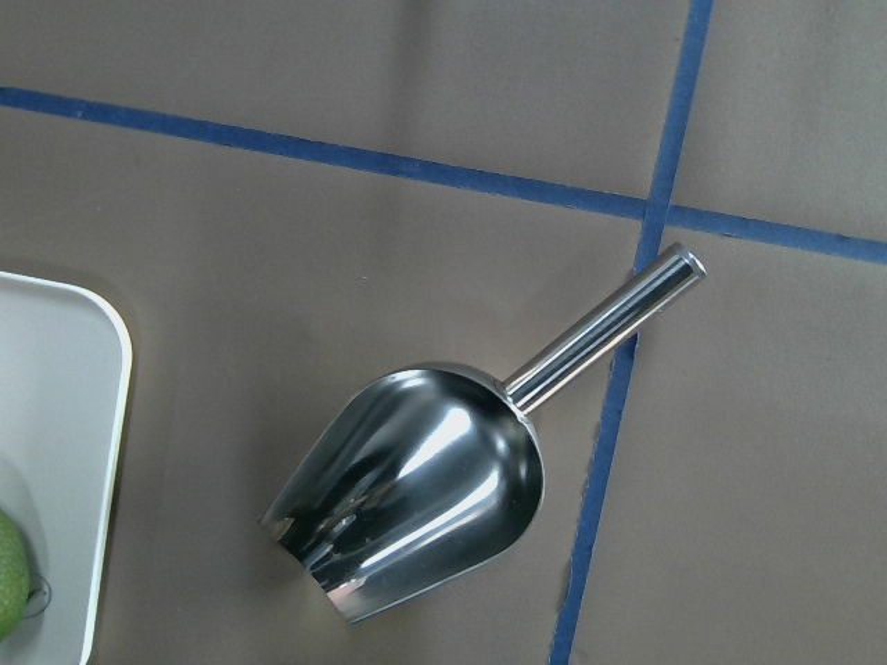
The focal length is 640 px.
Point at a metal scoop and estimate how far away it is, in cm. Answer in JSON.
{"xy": [420, 484], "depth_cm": 29.5}
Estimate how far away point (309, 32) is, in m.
0.309
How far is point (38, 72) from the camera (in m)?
0.318
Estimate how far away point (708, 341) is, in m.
0.310
